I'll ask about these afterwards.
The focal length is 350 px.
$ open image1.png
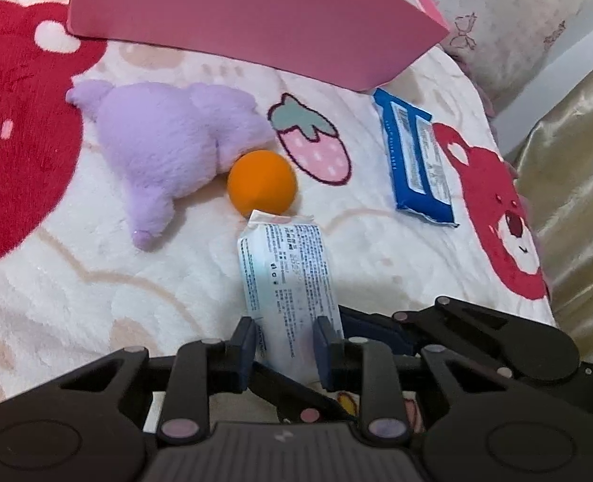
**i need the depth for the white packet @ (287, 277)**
~16.6 centimeters

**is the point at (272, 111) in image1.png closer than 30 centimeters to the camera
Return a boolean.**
true

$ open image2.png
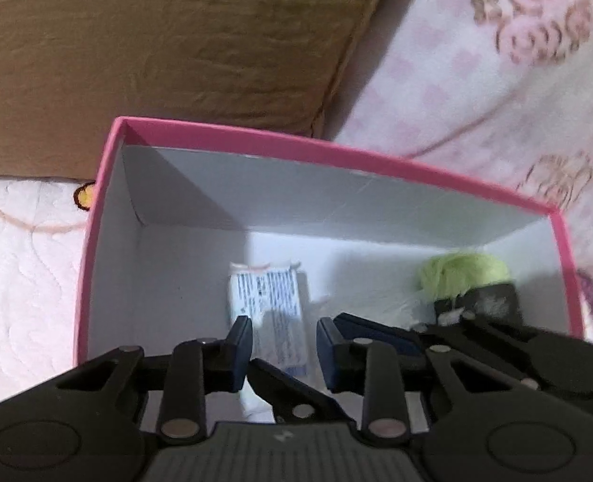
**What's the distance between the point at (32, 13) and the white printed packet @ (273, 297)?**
~19.7 centimeters

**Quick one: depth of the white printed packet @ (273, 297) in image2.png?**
~20.7 centimeters

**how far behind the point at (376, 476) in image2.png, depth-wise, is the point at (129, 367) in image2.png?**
~3.2 centimeters

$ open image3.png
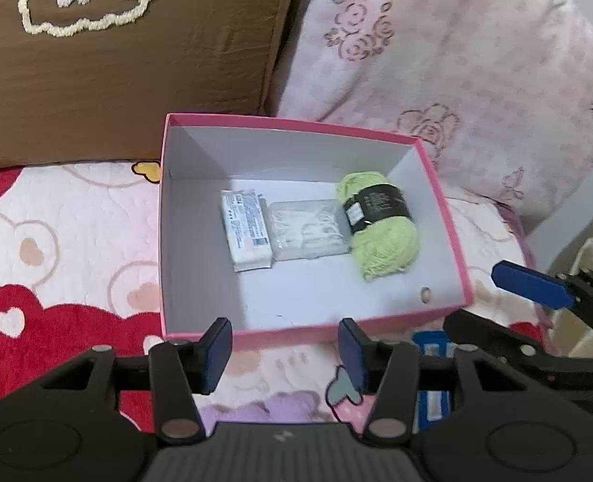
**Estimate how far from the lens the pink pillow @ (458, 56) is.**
~34.3 centimeters

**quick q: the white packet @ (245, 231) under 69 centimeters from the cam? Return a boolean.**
true

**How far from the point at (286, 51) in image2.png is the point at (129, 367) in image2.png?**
~13.8 centimeters

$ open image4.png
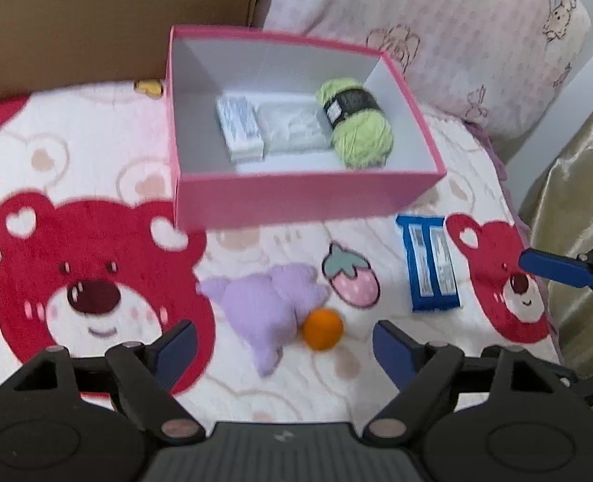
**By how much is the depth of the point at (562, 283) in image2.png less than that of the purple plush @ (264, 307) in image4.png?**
12.0 centimeters

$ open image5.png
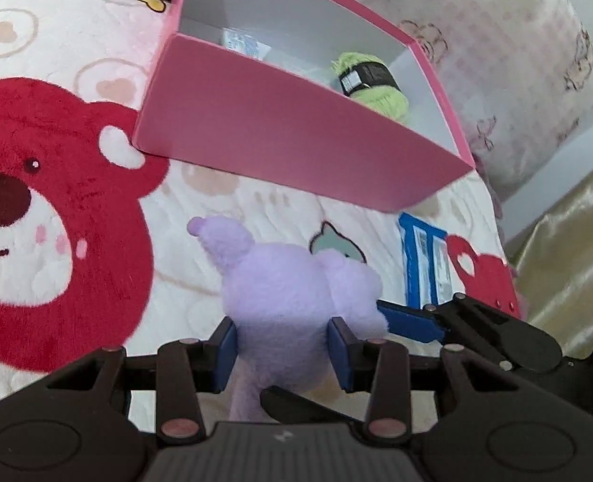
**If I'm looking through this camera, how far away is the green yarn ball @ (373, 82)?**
~35.0 centimeters

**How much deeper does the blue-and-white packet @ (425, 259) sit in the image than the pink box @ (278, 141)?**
~10.4 centimeters

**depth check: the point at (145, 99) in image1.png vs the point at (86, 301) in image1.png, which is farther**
the point at (145, 99) in image1.png

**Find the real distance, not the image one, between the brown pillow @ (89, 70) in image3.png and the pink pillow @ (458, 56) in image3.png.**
~40.1 centimeters

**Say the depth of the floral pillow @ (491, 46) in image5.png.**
~42.0 centimeters

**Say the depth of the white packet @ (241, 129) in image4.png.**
~40.5 centimeters

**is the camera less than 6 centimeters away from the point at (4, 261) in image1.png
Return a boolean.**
false

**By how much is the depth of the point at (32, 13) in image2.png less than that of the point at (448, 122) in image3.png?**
33.8 centimeters

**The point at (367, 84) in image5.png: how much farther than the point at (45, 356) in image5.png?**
~19.8 centimeters

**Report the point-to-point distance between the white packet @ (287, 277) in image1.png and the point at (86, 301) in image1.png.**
~9.8 centimeters

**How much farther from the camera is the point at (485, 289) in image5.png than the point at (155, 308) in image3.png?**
9.9 centimeters

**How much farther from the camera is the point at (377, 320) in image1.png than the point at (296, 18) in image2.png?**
4.5 centimeters

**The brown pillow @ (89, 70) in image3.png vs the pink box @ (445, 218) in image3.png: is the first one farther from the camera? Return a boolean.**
false

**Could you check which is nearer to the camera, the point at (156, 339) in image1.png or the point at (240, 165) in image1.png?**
the point at (156, 339) in image1.png

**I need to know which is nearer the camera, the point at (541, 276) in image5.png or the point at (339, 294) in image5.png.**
the point at (339, 294) in image5.png

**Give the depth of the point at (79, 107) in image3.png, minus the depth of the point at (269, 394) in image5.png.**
15.2 centimeters

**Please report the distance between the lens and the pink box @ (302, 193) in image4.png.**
~33.6 centimeters

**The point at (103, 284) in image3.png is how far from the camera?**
~32.3 centimeters

